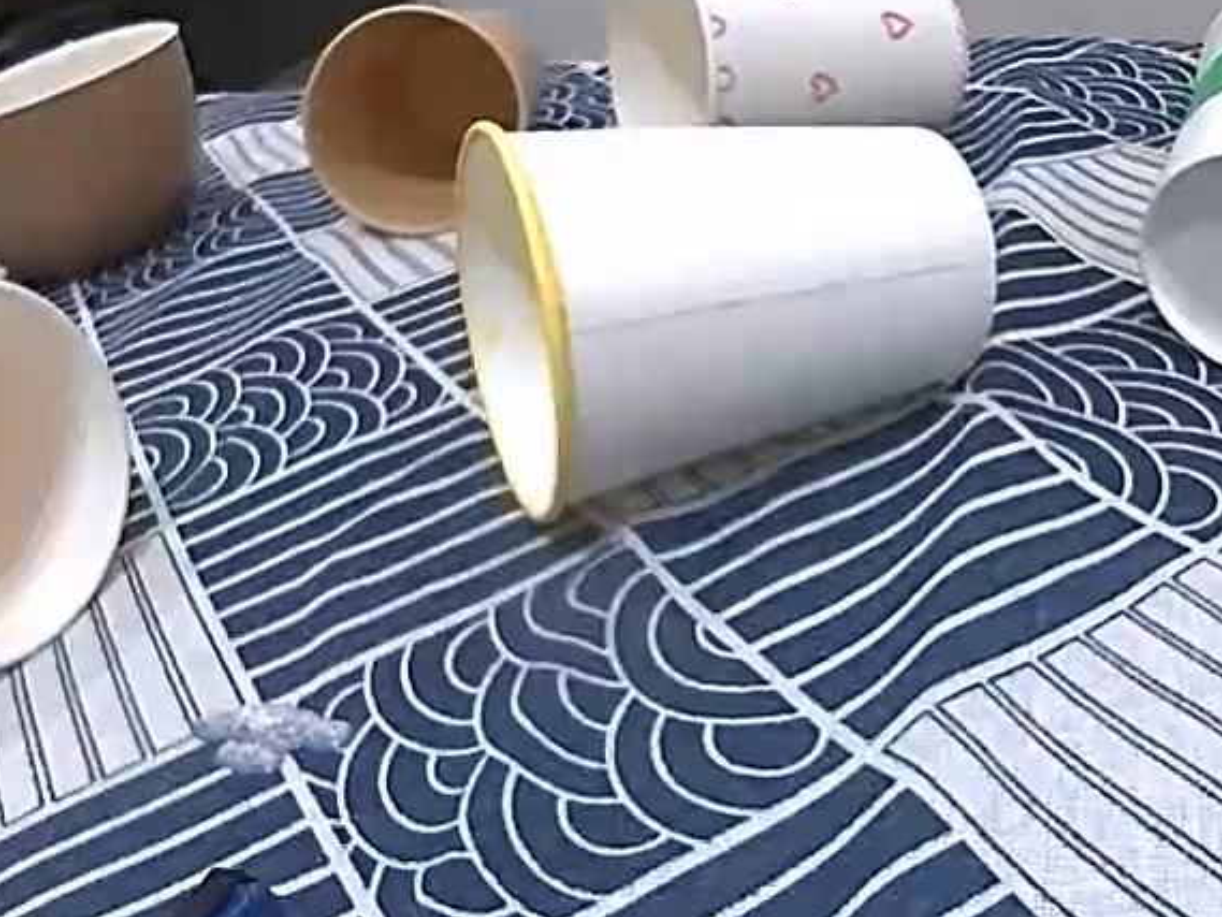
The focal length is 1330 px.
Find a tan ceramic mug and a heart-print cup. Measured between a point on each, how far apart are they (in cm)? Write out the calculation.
Tan ceramic mug: pixel (52, 151), depth ≈ 37.1 cm
Heart-print cup: pixel (793, 39), depth ≈ 34.8 cm
Difference across the image ≈ 24.4 cm
Depth difference = 37.1 - 34.8 = 2.3 cm
Straight-line distance = sqrt(difference across the image^2 + depth difference^2) = sqrt(24.4^2 + 2.3^2) = 24.5 cm
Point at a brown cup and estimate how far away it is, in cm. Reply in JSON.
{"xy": [411, 114], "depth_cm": 39.8}
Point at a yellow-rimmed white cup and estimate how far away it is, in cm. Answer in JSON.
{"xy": [729, 308], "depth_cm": 22.3}
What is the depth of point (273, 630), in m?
0.23
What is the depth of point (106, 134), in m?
0.38
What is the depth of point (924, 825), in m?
0.18
